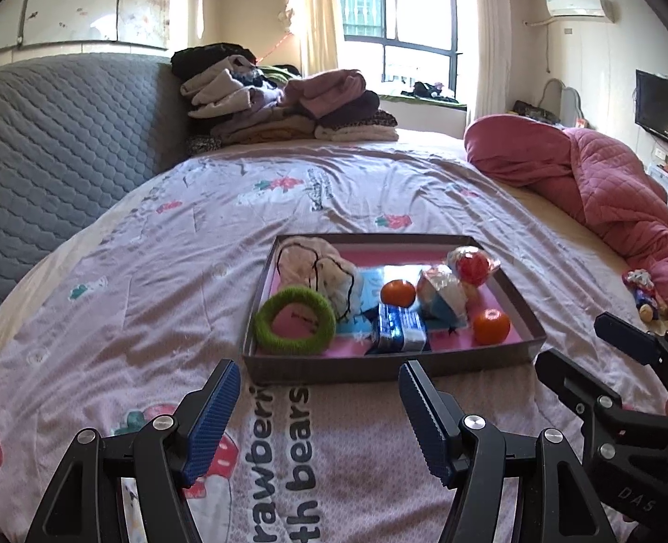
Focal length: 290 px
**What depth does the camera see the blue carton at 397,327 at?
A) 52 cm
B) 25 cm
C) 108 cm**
B

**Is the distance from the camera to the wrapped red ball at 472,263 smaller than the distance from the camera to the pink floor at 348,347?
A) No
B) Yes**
A

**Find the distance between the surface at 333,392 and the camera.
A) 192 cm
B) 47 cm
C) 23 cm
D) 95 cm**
C

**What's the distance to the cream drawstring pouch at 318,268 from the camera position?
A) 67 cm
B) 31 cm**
B

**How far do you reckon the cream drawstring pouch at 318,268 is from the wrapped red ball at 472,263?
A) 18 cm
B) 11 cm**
A

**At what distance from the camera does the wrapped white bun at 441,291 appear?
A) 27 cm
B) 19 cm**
A

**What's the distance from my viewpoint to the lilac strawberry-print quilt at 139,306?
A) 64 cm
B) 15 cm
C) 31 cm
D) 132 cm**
C

